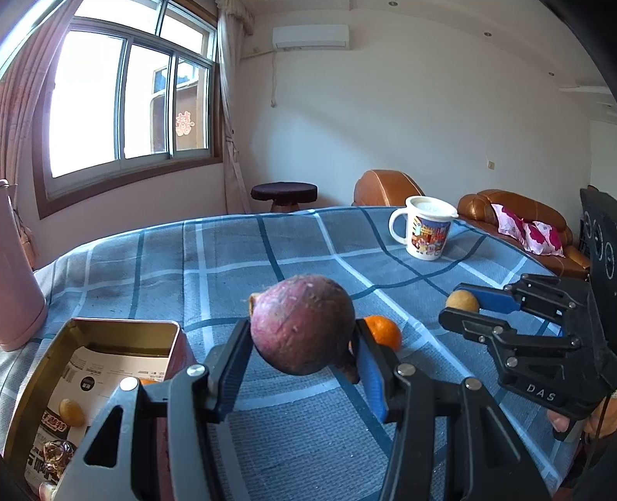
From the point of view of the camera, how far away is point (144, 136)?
1175 millimetres

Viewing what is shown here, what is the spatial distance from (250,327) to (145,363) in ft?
0.499

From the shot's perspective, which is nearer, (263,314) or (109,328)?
(263,314)

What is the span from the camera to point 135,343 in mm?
169

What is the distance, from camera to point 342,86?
196.8 centimetres

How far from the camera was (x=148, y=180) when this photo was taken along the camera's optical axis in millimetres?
1191

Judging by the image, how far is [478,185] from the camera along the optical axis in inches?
84.16

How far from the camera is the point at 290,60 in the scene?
1889 mm

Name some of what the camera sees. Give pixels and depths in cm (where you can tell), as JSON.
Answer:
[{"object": "round purple-brown fruit", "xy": [302, 324], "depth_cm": 8.8}, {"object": "blue checked tablecloth", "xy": [230, 262], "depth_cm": 32.4}, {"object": "open tin box", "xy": [95, 367]}, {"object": "dark stool", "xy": [285, 192], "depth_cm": 194.4}, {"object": "small yellow fruit", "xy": [71, 411]}, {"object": "brown sofa", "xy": [513, 216]}]

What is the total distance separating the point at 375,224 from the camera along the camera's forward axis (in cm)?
44.5

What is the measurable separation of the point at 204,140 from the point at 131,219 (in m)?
1.178

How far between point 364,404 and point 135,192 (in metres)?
1.496

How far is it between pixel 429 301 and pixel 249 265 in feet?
0.825

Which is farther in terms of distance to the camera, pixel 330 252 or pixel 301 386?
pixel 330 252

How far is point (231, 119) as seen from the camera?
1964mm

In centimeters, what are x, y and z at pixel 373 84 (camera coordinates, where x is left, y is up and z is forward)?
(-67.1, 169.7, 190.8)

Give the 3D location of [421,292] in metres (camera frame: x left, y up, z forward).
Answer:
(-0.158, -0.056, 0.300)

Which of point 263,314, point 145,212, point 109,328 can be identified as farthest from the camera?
point 145,212
